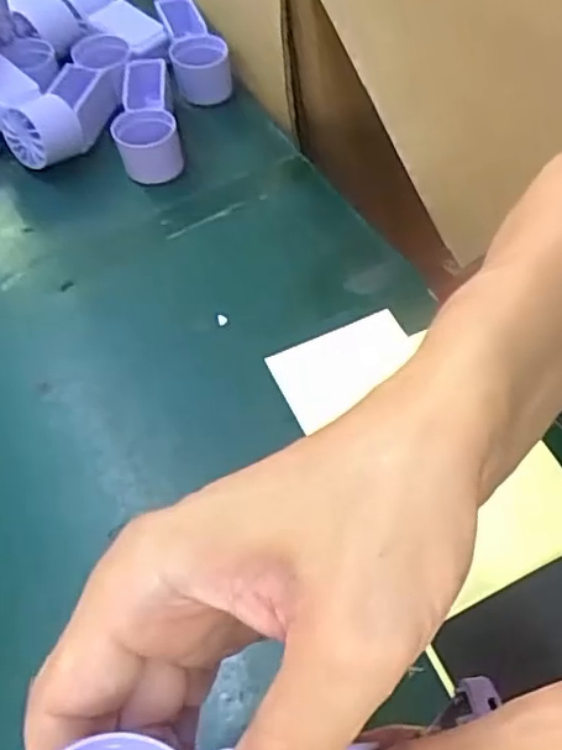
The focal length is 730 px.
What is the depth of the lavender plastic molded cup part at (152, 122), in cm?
49.3
